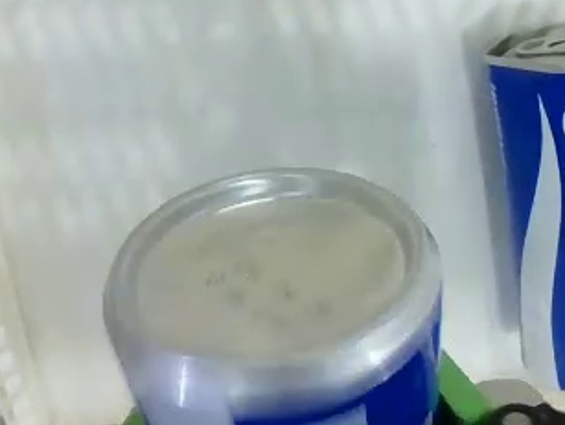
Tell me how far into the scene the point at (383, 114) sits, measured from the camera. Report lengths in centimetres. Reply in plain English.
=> In camera coordinates, the point at (383, 114) has a depth of 24.0 centimeters.
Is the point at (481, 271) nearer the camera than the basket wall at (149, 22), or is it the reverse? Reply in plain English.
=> In this photo, of the point at (481, 271) and the basket wall at (149, 22), the one closer to the camera is the basket wall at (149, 22).
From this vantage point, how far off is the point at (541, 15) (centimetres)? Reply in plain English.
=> By my estimate, the point at (541, 15) is 23.2 centimeters from the camera.
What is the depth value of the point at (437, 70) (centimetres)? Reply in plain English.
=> The range from the camera to the point at (437, 70) is 23.6 centimeters.
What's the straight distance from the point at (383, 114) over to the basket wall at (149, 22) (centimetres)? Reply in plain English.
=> The 3D distance between the point at (383, 114) and the basket wall at (149, 22) comes to 9.0 centimeters.
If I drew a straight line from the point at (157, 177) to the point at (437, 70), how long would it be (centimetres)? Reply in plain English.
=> The estimated distance from the point at (437, 70) to the point at (157, 177) is 10.9 centimeters.
